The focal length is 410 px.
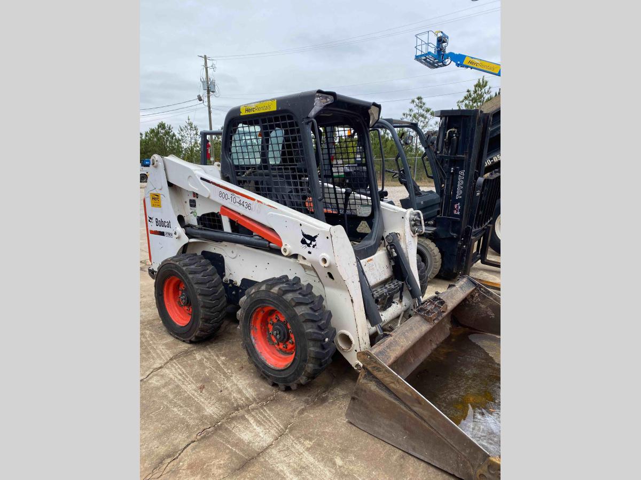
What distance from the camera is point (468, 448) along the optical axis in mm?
2229

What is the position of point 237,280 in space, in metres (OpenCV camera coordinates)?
(-0.80, 0.40, 3.92)

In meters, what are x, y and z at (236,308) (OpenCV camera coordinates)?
(-0.86, 0.71, 4.16)

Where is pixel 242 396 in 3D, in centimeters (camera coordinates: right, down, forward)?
(-61, 124, 320)

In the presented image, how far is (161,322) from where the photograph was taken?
463 centimetres

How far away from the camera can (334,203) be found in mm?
4336

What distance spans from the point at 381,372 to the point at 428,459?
56 cm

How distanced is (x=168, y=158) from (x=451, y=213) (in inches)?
149

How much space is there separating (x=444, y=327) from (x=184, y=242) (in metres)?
2.74

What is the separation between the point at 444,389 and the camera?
10.3 feet

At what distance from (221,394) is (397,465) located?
4.83 feet

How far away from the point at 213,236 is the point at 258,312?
100 centimetres

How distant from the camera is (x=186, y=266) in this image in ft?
12.6

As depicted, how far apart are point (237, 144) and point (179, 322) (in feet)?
6.30

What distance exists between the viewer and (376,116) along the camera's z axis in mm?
3748

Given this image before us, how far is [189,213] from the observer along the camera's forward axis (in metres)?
4.21

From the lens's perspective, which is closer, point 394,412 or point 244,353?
point 394,412

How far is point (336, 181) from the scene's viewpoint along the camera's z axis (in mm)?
4199

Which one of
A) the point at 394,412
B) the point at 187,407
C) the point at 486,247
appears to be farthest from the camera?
the point at 486,247

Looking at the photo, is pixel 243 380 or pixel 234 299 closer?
pixel 243 380

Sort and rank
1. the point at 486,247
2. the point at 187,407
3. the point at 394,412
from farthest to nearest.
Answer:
the point at 486,247 → the point at 187,407 → the point at 394,412

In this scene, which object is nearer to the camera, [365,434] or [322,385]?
[365,434]

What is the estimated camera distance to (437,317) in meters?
3.34
